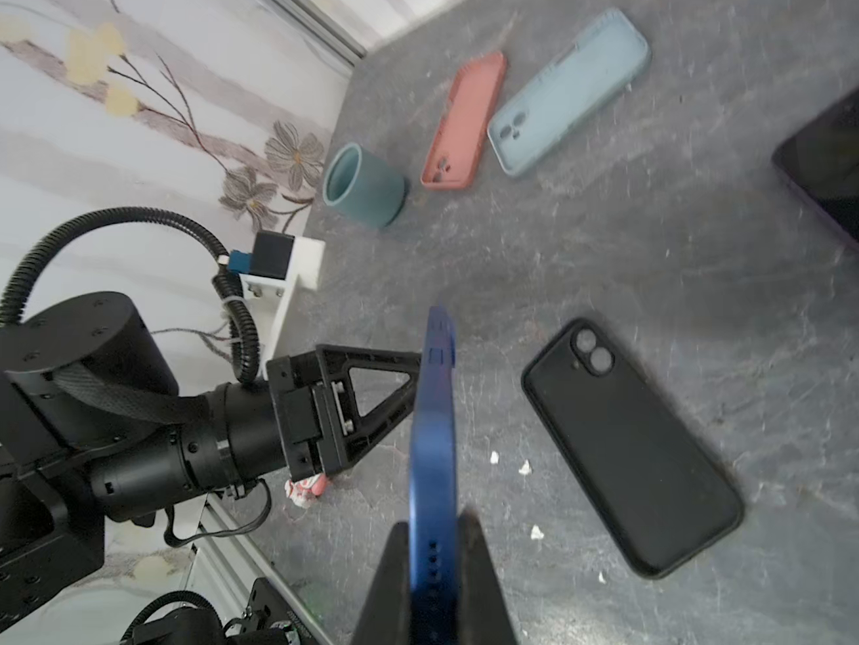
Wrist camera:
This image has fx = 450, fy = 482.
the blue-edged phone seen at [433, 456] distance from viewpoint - 75mm
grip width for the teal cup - 104mm
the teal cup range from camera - 508mm
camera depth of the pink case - 501mm
